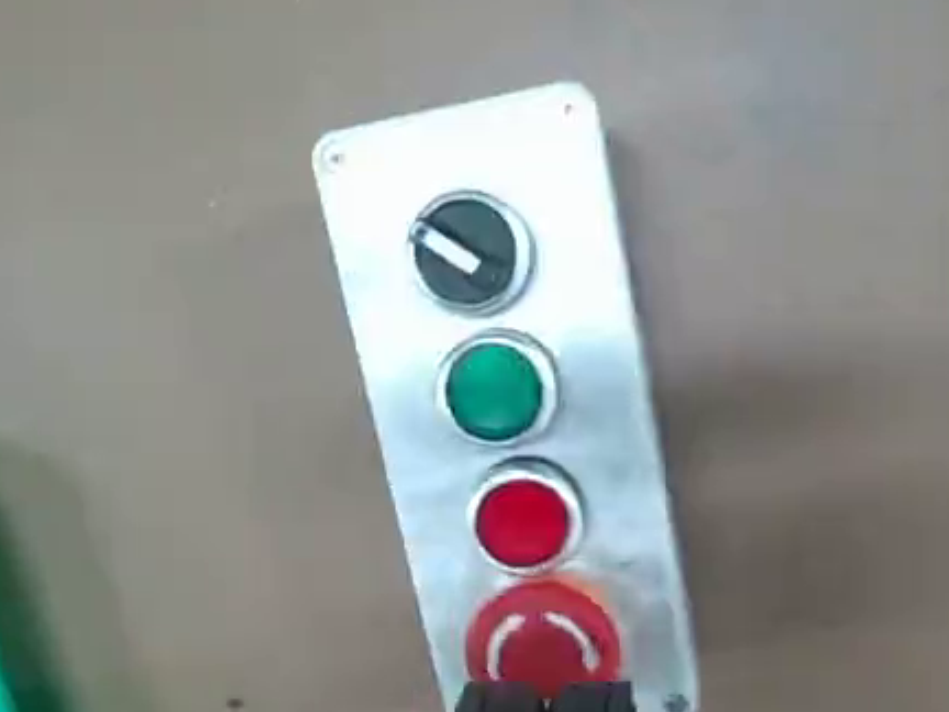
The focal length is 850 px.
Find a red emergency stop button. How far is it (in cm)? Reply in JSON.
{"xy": [543, 638], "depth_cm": 20.7}
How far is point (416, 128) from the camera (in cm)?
20.0
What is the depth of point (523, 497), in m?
0.21
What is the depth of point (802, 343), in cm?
27.4
